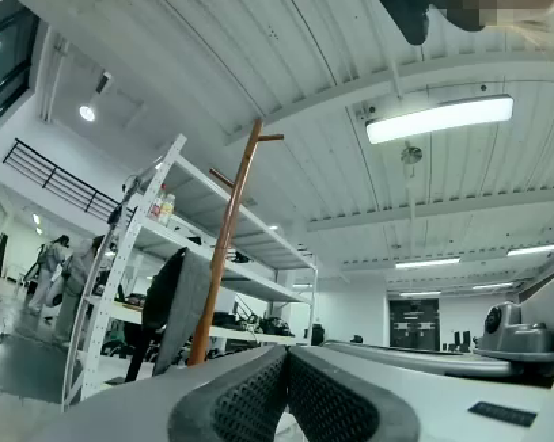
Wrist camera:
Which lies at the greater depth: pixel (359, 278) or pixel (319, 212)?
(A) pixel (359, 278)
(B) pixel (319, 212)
A

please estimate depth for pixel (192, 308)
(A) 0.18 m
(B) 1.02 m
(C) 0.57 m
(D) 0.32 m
D

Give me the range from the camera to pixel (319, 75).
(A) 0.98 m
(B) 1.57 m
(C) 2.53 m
B

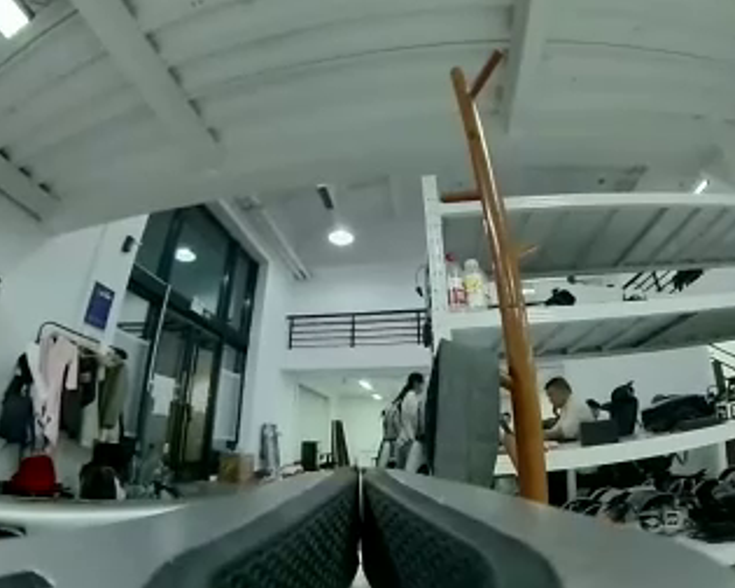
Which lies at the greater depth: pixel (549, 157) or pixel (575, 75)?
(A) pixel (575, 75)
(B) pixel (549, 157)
B

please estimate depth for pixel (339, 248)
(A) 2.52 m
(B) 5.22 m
B

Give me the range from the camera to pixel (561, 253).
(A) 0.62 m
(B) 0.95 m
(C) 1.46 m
C

